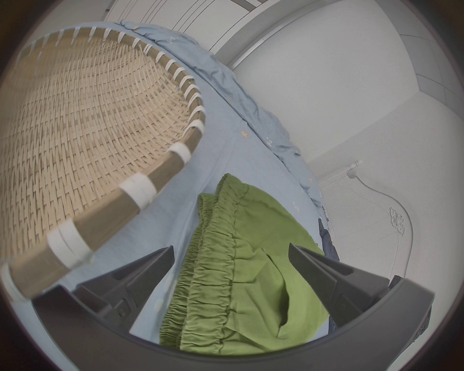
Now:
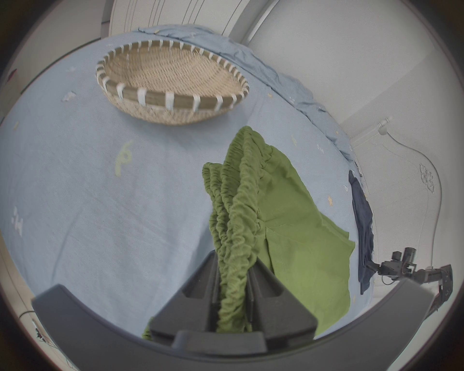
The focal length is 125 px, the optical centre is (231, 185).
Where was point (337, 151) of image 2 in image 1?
[308, 199]
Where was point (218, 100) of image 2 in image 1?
moved
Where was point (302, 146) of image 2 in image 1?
hidden
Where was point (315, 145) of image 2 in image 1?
[291, 204]
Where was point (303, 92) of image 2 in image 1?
[280, 132]
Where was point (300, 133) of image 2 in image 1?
[277, 191]
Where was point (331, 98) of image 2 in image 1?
[302, 138]
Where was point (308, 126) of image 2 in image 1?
[284, 177]
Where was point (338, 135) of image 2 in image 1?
[311, 182]
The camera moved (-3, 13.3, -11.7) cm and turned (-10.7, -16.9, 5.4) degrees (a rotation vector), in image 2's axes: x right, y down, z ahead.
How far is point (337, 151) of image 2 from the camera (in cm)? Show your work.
Same point in image 1: (308, 199)
Lens distortion: too large to triangulate
Estimated depth ≈ 60.1 cm
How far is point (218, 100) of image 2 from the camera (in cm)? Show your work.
Same point in image 1: it moved, so can't triangulate
Estimated depth ≈ 13.1 cm
